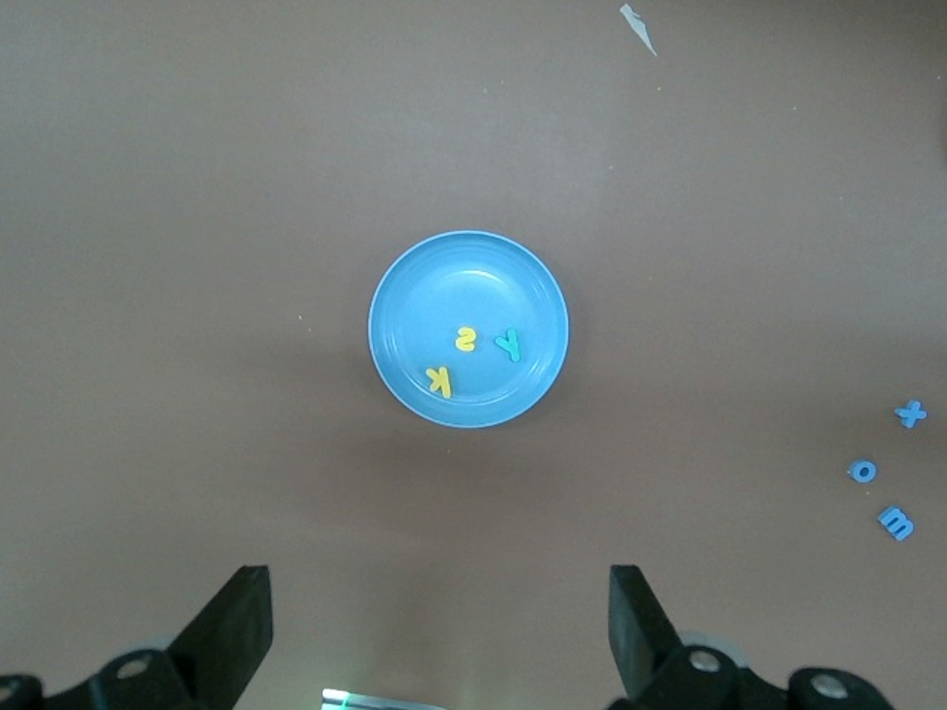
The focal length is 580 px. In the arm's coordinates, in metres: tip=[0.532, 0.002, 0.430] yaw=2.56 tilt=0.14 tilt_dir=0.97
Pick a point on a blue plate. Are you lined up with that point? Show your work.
Blue plate: pixel (468, 317)
Where the gripper would land: (468, 324)
Error right in the picture ≈ 0.001 m
Error up in the picture ≈ 0.008 m
Picture right, in the arm's axes = (cos(yaw), sin(yaw)) = (cos(2.56), sin(2.56)) = (-0.836, 0.549)
Picture up, in the arm's axes = (-sin(yaw), cos(yaw)) = (-0.549, -0.836)
Move = error right × picture right + error up × picture up = 0.001 × (-0.836, 0.549) + 0.008 × (-0.549, -0.836) = (-0.005, -0.006) m
Target = tip + move = (0.532, 0.002) + (-0.005, -0.006) = (0.527, -0.004) m
Distance to move = √((-0.005)² + (-0.006)²) = 0.008 m
Lined up (within 0.02 m)? 0.008 < 0.02, so yes
